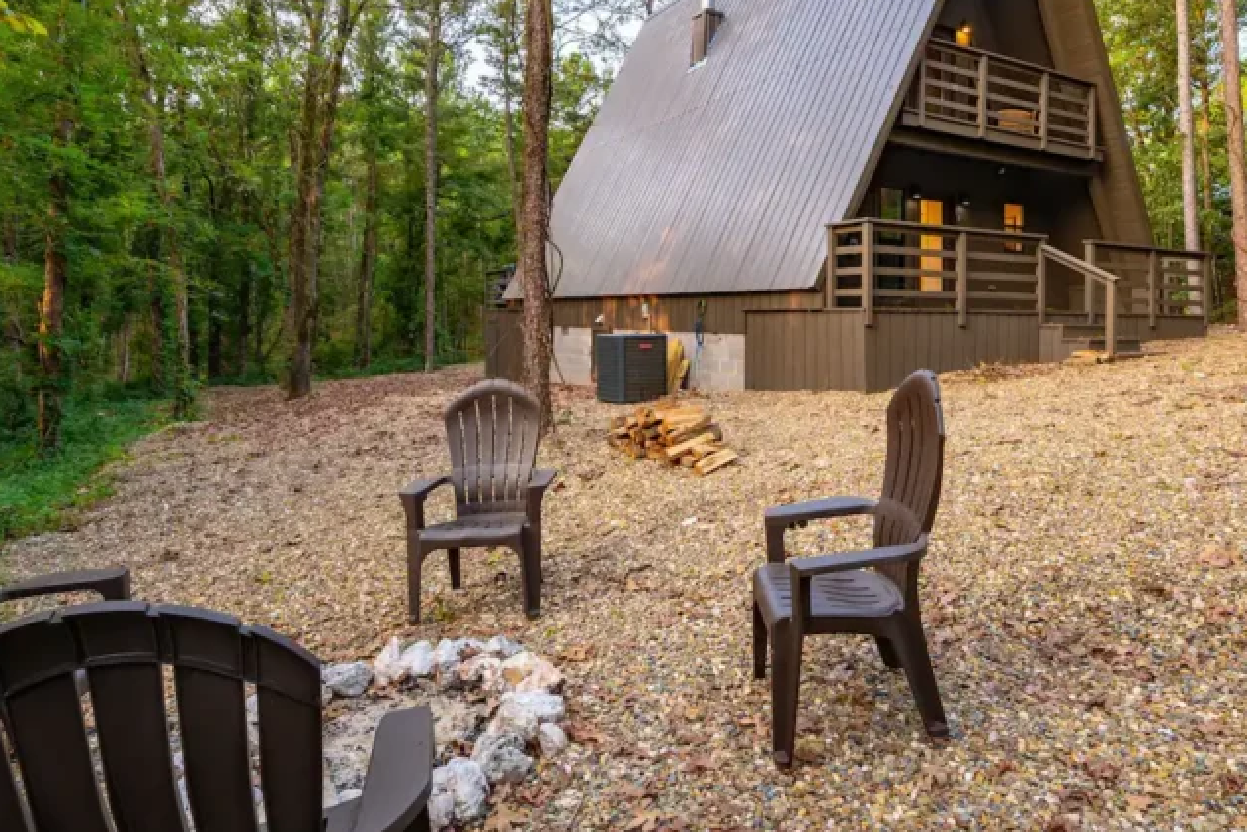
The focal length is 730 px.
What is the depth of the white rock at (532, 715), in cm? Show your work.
Endpoints: (494, 715), (565, 715)
Physical size ≈ 25.2 cm
Apparent size = 565 - 494 = 71 px
Distance = focal length * physical size / apparent size = 730 * 25.2 / 71 = 259.1 cm
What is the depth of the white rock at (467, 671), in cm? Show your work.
Endpoints: (442, 678), (498, 678)
Physical size ≈ 22.0 cm
Apparent size = 498 - 442 = 56 px
Distance = focal length * physical size / apparent size = 730 * 22.0 / 56 = 286.8 cm
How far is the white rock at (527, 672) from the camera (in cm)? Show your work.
Endpoints: (499, 675), (561, 672)
Physical size ≈ 24.1 cm
Apparent size = sqrt((561 - 499)^2 + (675 - 672)^2) = 62 px
Distance = focal length * physical size / apparent size = 730 * 24.1 / 62 = 283.8 cm
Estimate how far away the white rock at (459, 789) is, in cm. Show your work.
Endpoints: (458, 756), (458, 825)
Physical size ≈ 20.9 cm
Apparent size = 825 - 756 = 69 px
Distance = focal length * physical size / apparent size = 730 * 20.9 / 69 = 221.1 cm
